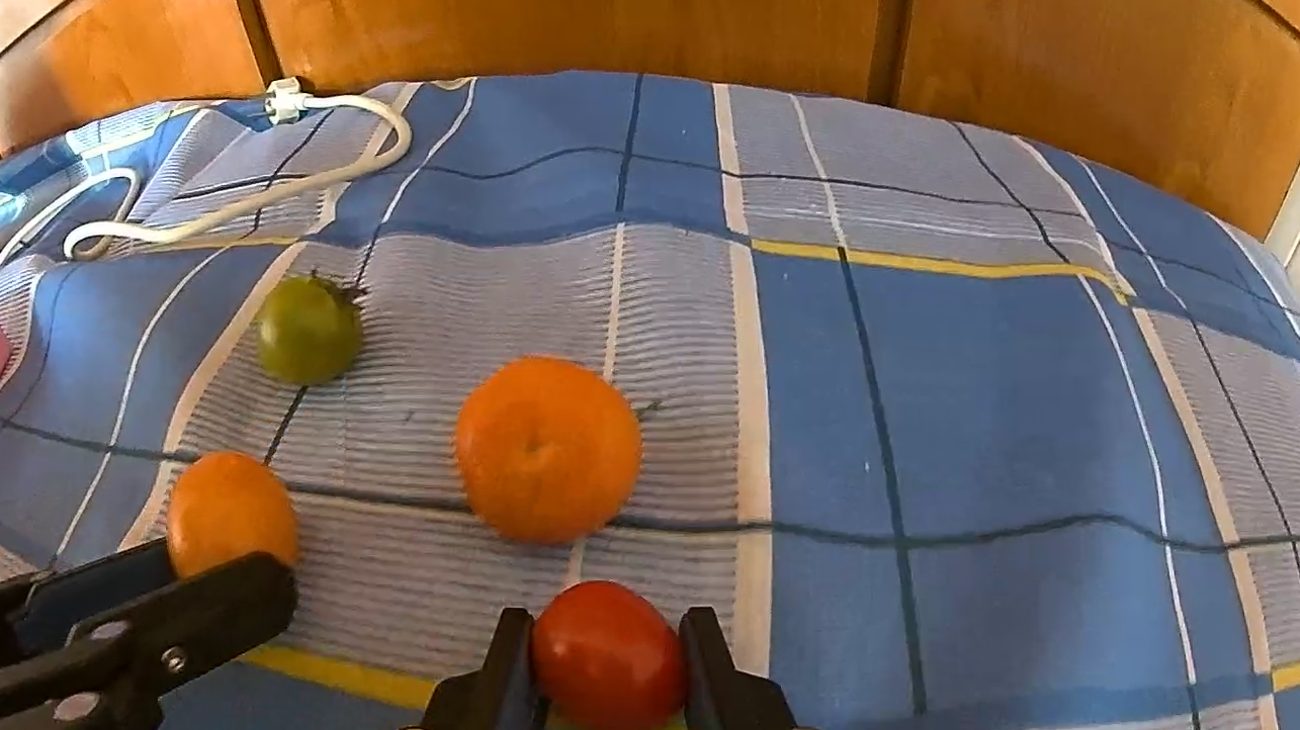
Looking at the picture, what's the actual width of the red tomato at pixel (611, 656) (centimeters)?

3.0 cm

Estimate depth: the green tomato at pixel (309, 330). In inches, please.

6.3 in

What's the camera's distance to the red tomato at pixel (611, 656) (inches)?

4.1 in

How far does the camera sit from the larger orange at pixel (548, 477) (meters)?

0.119 m

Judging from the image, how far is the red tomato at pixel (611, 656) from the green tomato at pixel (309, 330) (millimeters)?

124 mm

